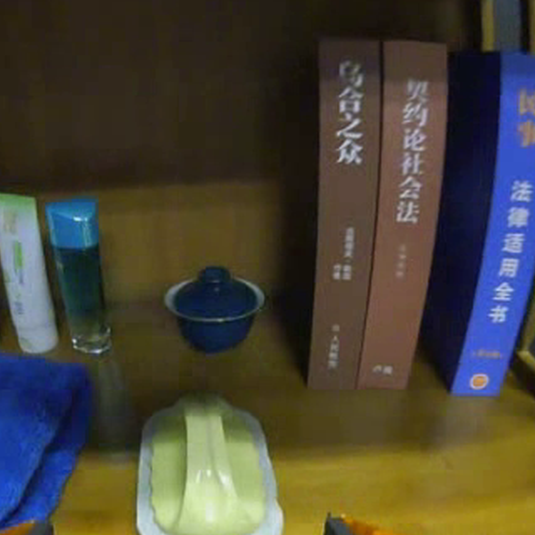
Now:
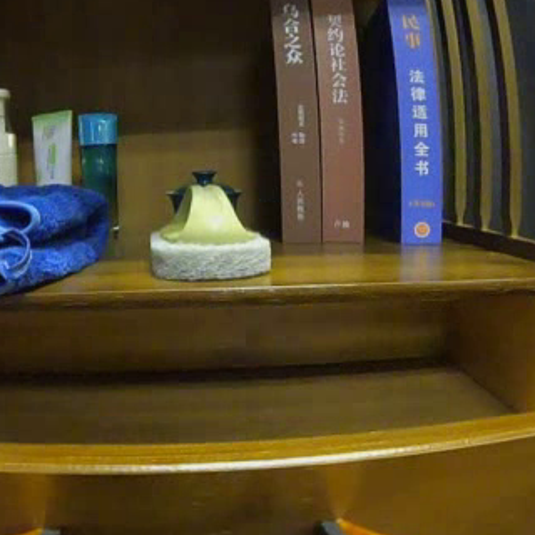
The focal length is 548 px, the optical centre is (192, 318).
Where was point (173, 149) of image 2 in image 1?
[175, 206]
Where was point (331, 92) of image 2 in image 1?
[396, 206]
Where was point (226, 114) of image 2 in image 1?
[246, 157]
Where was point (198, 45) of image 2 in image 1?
[209, 64]
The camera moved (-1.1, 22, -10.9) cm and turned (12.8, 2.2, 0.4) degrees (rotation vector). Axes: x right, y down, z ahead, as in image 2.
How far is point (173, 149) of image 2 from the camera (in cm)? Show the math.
In image 1: (175, 206)
Lens distortion: too large to triangulate
Depth ≈ 60.6 cm
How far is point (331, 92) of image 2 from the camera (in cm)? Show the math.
In image 1: (396, 206)
Lens distortion: too large to triangulate
Depth ≈ 43.6 cm
